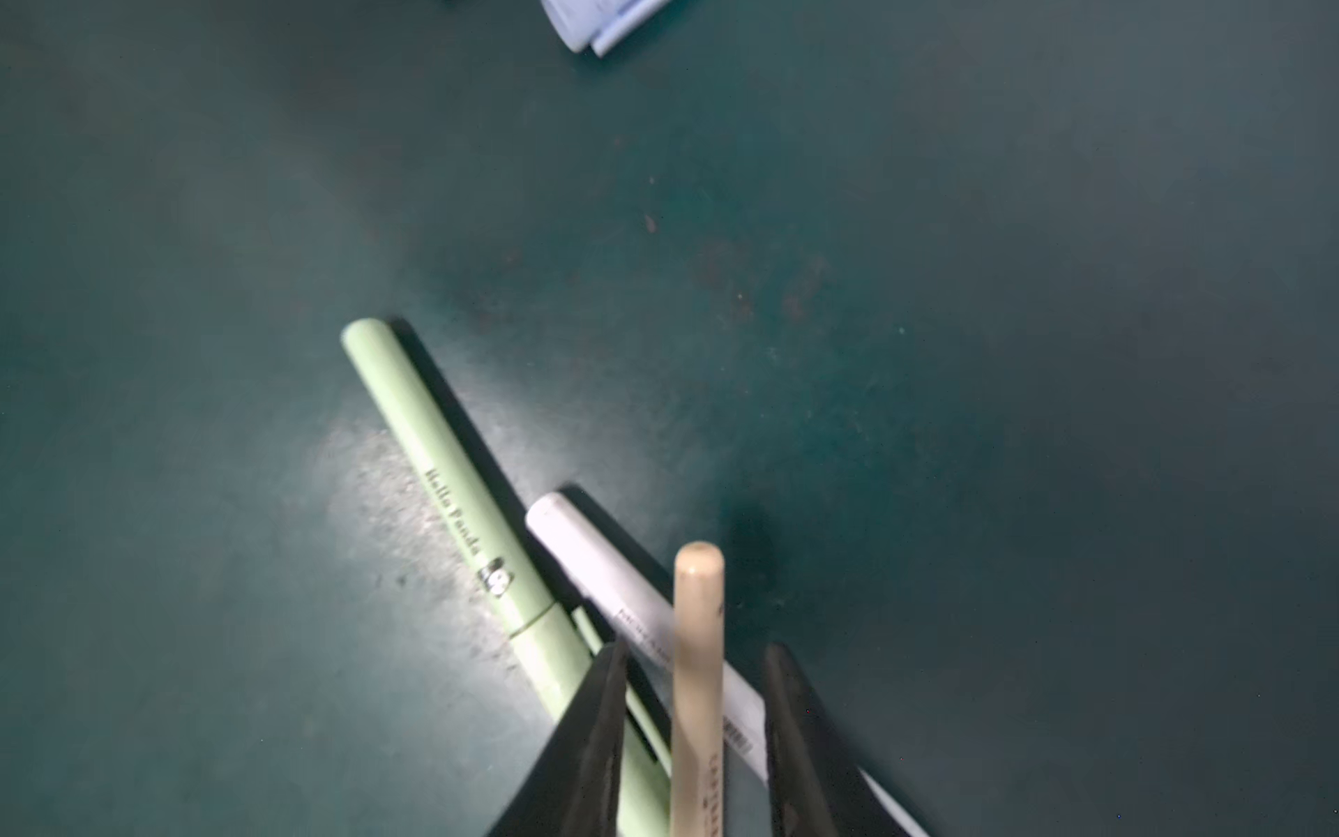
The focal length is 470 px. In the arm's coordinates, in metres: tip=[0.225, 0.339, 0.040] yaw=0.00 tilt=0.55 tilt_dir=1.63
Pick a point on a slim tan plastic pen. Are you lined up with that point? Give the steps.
Slim tan plastic pen: at (698, 579)
Spot straight below the gripper: (689, 670)
Error right in the image: about 0.002 m
Error up in the image: about 0.017 m
Image right, in the arm's axes = (cos(yaw), sin(yaw)) = (cos(0.00), sin(0.00)) = (1.000, 0.000)
Image up, in the arm's axes = (-sin(yaw), cos(yaw)) = (0.000, 1.000)
Move = error right * image right + error up * image up = 0.002 * (1.000, 0.000) + 0.017 * (0.000, 1.000) = (0.002, 0.017) m
Goal = tip + move = (0.225, 0.339) + (0.002, 0.017) = (0.227, 0.356) m
Length of the move = sqrt(0.002^2 + 0.017^2) = 0.017 m
Lined up (within 0.02 m)? 0.017 < 0.02, so yes
